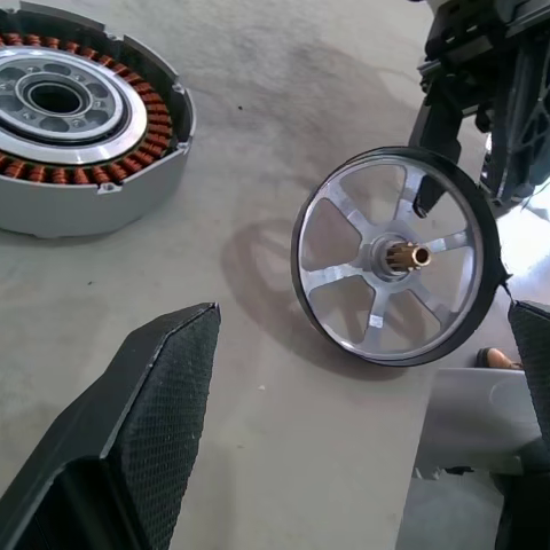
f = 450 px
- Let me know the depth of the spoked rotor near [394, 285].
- ~20.1 cm
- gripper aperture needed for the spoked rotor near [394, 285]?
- ~8.6 cm
